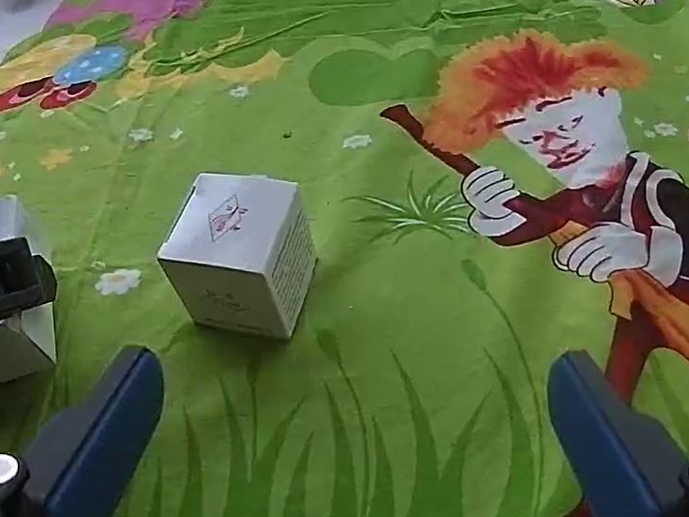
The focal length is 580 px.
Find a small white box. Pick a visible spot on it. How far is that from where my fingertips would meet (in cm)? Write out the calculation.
Where the fingertips would meet: at (361, 353), depth ≈ 12.9 cm
Small white box: at (235, 257), depth ≈ 17.8 cm
Ahead = object depth - fingertip depth = 17.8 - 12.9 = 4.9 cm
Right of the fingertips ≈ -3.9 cm
Down from the fingertips ≈ -1.7 cm
Total distance = √(ahead² + right² + down²) = √(4.9² + (-3.9)² + (-1.7)²) = 6.5 cm
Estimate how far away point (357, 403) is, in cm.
18.5
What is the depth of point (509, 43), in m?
0.31
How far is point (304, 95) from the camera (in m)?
0.30
